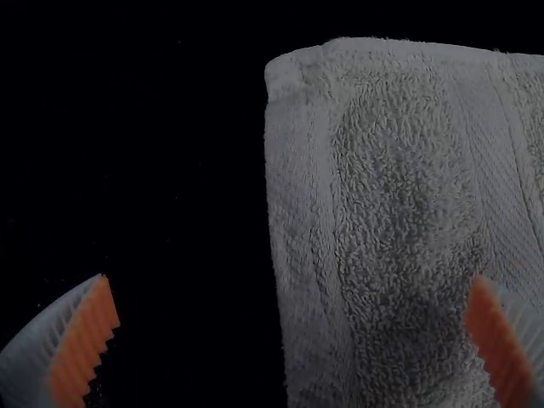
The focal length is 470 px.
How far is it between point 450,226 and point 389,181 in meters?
0.023

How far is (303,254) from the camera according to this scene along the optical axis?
130 millimetres

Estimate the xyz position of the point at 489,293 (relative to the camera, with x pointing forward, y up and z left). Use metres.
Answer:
(0.107, -0.020, -0.048)

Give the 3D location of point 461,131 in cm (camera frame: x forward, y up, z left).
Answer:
(14.0, 2.6, -5.2)

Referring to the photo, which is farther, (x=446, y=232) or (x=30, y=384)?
(x=446, y=232)

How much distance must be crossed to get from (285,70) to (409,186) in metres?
0.053

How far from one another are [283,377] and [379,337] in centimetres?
2.9

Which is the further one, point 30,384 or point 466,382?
point 466,382

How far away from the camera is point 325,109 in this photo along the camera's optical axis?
0.140 metres

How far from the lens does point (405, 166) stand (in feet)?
0.450

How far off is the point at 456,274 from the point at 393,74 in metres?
0.067

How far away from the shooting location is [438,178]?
13.6 cm

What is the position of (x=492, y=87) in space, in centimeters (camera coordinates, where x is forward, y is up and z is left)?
(14.5, 4.4, -6.8)

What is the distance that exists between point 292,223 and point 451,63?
7.9 centimetres

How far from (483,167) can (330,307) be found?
6.5 centimetres

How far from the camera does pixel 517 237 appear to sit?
0.432 ft

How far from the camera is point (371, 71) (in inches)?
5.67

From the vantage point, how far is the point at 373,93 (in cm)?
14.3

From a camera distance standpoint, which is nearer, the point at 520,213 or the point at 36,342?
the point at 36,342

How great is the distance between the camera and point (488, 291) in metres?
0.108

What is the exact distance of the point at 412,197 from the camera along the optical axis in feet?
0.443
